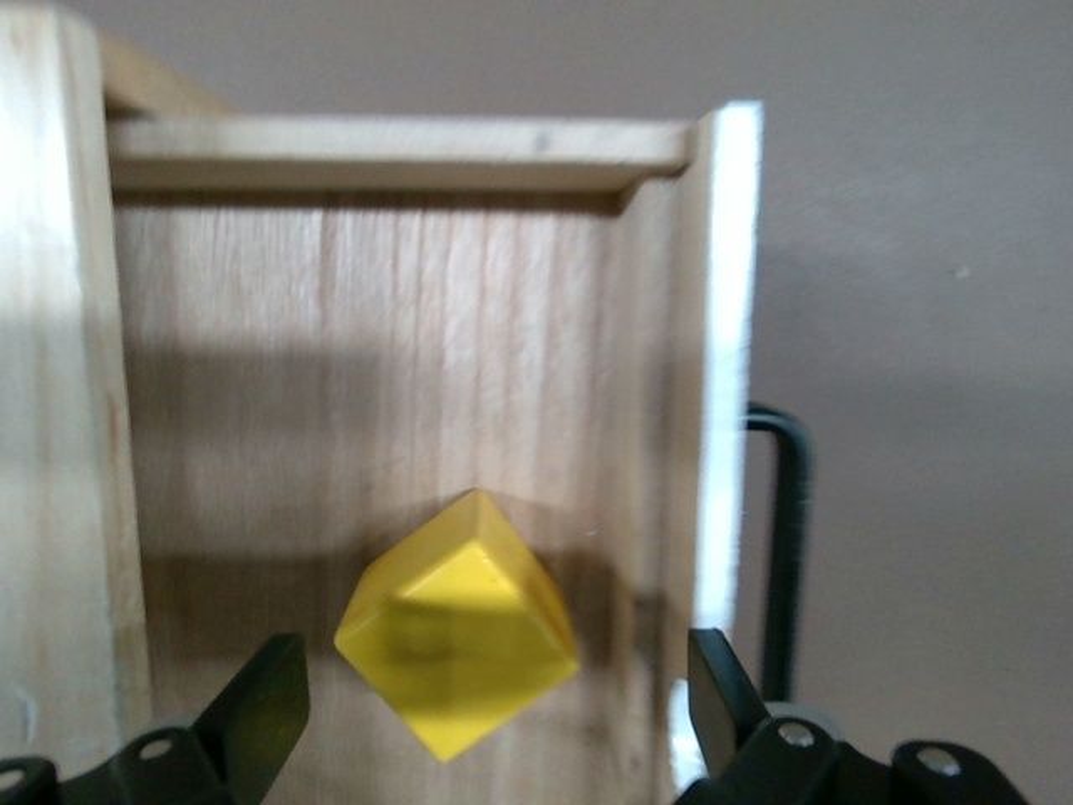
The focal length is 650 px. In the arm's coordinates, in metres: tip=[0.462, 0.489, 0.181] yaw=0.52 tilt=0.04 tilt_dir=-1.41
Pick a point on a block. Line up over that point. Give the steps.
Block: at (456, 633)
Going straight down, the gripper lands at: (500, 621)
Offset right in the image ≈ -0.012 m
Offset up in the image ≈ -0.003 m
Image right, in the arm's axes = (cos(yaw), sin(yaw)) = (cos(0.52), sin(0.52)) = (0.868, 0.497)
Image up, in the arm's axes = (-sin(yaw), cos(yaw)) = (-0.497, 0.868)
Move = offset right * image right + offset up * image up = -0.012 * (0.868, 0.497) + (-0.003) * (-0.497, 0.868) = (-0.009, -0.009) m
New position = tip + move = (0.462, 0.489) + (-0.009, -0.009) = (0.453, 0.480) m
Distance to move = sqrt((-0.009)^2 + (-0.009)^2) = 0.013 m
Already lined up (within 0.02 m)? 0.013 < 0.02, so yes
